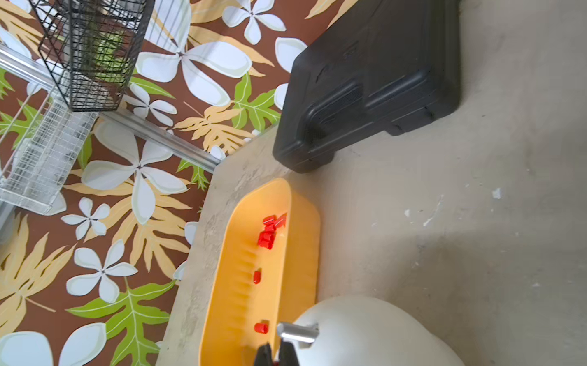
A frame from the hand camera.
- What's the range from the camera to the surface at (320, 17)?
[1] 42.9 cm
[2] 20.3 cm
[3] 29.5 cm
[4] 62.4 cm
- 1
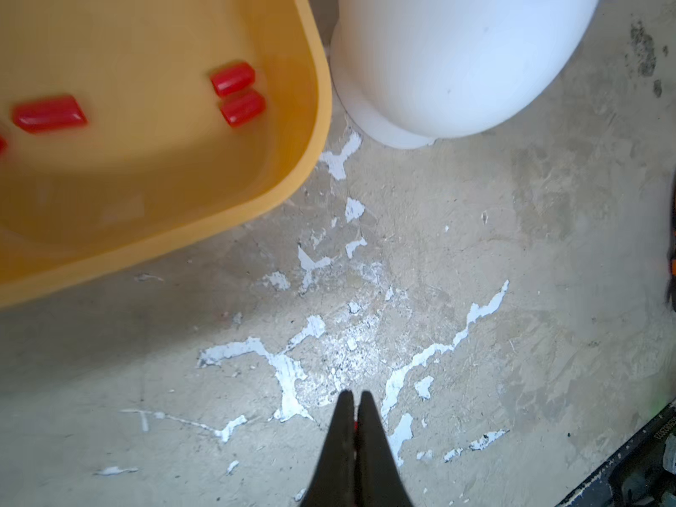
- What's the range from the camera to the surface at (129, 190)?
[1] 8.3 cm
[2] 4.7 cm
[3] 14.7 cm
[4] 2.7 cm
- 3
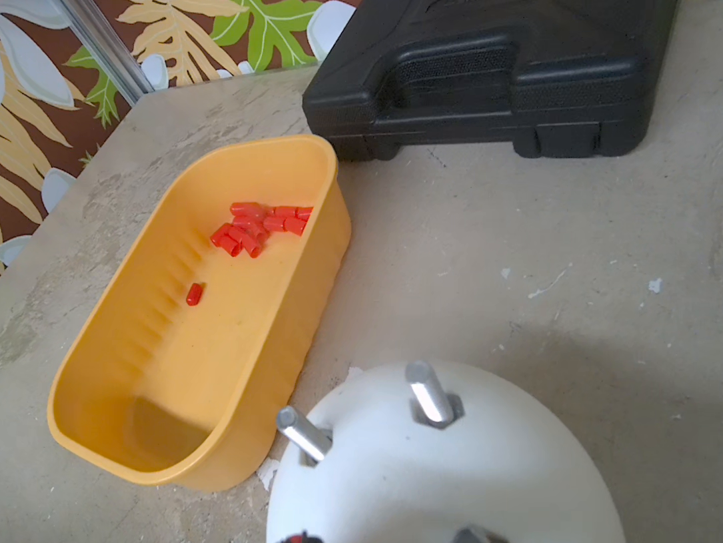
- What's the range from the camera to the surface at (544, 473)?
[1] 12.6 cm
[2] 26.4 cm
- 1
